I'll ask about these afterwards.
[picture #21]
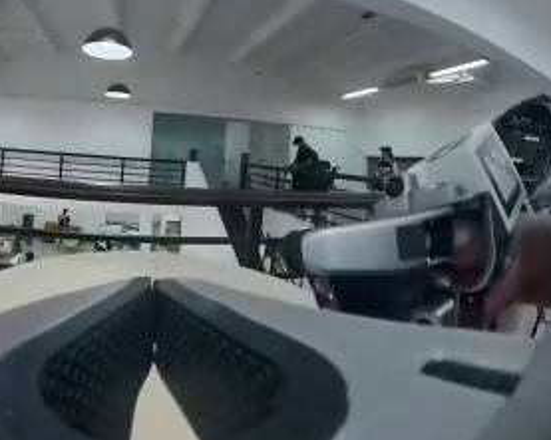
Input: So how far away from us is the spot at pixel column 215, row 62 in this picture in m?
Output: 6.13 m.
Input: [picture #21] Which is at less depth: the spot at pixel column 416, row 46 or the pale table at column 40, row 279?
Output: The pale table at column 40, row 279.
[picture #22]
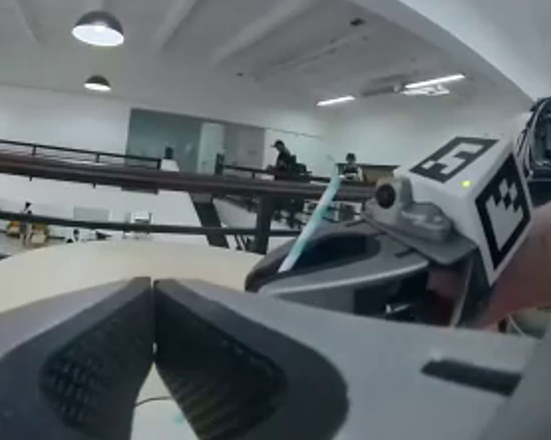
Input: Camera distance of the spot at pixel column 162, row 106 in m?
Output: 5.87 m.
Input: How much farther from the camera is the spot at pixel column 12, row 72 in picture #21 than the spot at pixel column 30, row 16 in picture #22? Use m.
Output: 0.87 m.
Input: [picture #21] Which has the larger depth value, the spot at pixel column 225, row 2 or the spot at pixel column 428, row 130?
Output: The spot at pixel column 428, row 130.
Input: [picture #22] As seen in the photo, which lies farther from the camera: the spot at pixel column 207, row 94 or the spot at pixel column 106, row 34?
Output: The spot at pixel column 207, row 94.
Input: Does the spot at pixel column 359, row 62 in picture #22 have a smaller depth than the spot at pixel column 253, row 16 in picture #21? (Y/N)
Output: N.
